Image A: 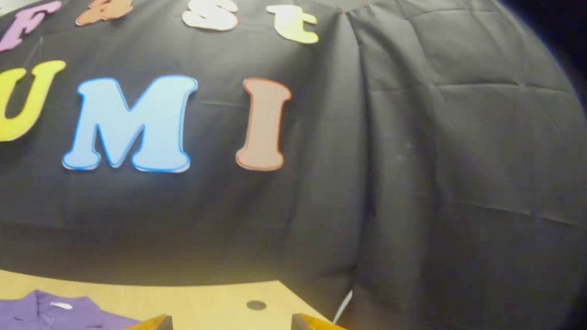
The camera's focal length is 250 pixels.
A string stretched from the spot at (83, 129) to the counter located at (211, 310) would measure 62 centimeters.
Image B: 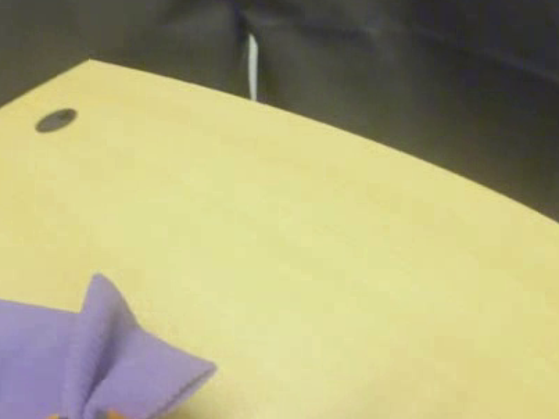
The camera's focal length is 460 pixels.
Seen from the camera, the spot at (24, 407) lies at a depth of 19 centimeters.
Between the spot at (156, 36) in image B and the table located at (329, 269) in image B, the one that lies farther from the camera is the spot at (156, 36) in image B.
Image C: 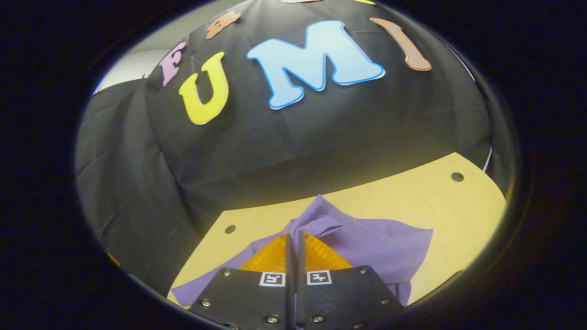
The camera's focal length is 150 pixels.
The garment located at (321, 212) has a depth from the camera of 17 centimeters.
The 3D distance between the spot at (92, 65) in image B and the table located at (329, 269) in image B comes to 50 centimeters.
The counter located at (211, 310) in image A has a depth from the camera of 44 centimeters.
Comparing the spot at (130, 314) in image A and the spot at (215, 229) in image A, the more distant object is the spot at (215, 229) in image A.
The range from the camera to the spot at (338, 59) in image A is 86 centimeters.
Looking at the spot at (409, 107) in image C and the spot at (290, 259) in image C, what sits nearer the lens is the spot at (290, 259) in image C.
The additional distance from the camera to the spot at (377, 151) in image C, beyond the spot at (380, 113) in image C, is 6 centimeters.
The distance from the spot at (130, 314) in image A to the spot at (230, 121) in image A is 61 centimeters.
